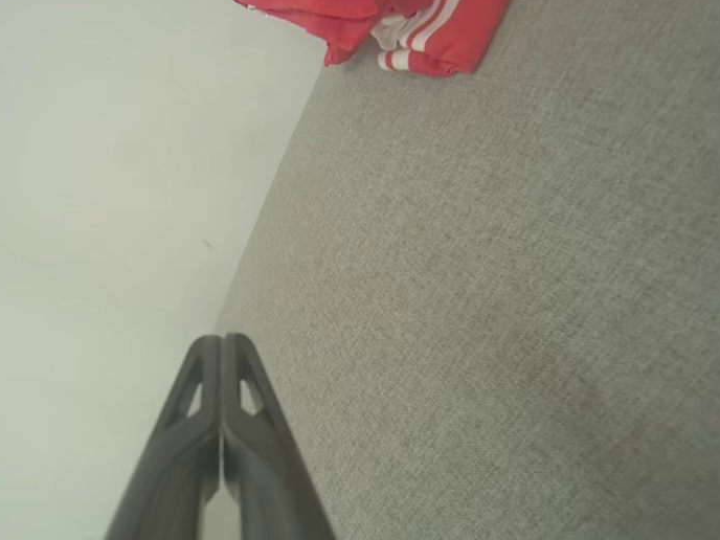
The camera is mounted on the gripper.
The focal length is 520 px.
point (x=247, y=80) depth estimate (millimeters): 585
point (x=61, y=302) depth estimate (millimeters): 583
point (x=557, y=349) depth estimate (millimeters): 170
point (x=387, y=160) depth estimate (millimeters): 303
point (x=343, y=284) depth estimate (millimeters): 296
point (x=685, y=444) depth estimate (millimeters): 135
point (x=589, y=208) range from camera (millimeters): 180
